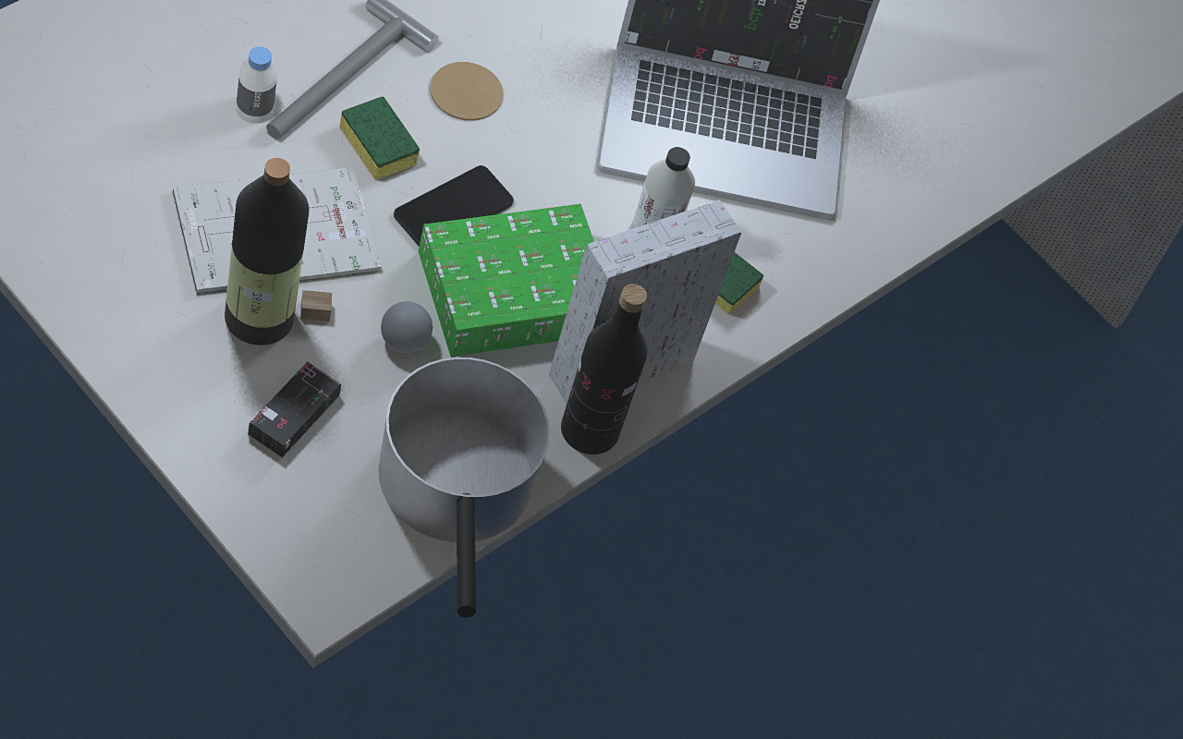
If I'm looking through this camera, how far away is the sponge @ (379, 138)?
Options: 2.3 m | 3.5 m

3.5 m

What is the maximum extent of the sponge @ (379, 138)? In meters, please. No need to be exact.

0.1 m

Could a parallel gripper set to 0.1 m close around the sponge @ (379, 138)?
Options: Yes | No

Yes

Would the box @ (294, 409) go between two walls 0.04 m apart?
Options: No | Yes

No

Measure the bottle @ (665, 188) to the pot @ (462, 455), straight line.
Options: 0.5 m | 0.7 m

0.5 m

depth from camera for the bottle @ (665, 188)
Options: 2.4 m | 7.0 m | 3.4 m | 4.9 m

3.4 m

